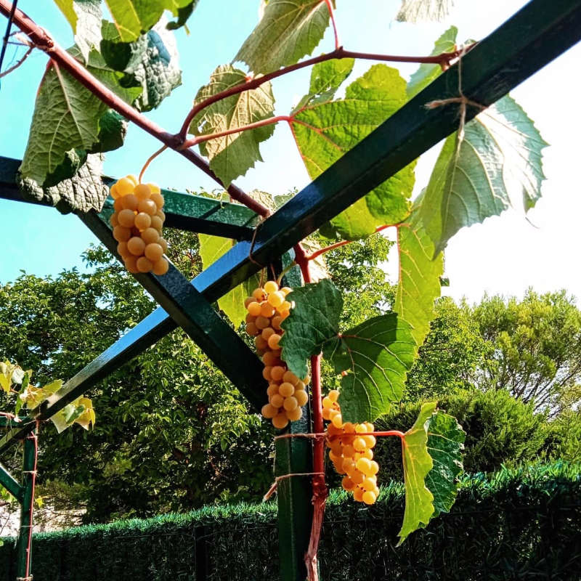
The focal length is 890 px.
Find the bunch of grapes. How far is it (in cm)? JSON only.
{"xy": [269, 348], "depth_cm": 88.8}
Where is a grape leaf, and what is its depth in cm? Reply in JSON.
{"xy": [343, 134], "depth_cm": 87.8}
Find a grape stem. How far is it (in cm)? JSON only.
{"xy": [292, 68], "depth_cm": 77.1}
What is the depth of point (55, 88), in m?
0.778
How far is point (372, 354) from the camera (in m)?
0.861
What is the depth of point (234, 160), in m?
0.890
